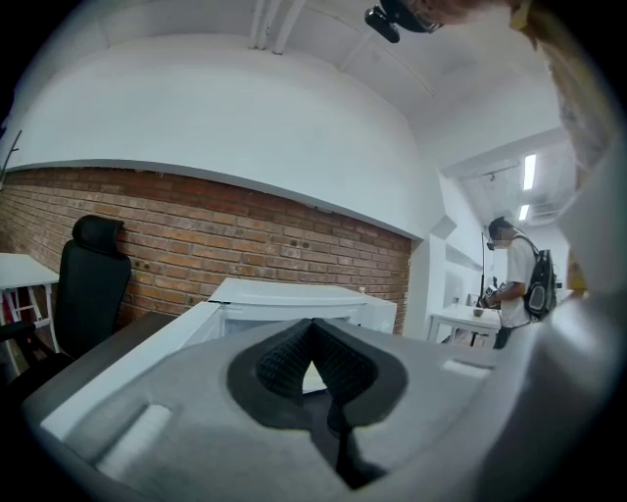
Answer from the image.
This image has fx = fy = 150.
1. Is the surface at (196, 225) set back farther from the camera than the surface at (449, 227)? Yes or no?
no
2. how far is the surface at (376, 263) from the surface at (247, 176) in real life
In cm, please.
about 99.9 centimetres
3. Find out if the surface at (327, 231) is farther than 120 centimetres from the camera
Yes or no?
no
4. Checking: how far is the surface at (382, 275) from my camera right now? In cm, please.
about 108.2 centimetres
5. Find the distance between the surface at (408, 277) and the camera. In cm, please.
about 123.5 centimetres
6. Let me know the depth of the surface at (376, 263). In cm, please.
about 105.9 centimetres
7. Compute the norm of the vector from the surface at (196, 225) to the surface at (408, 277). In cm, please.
about 162.7 centimetres
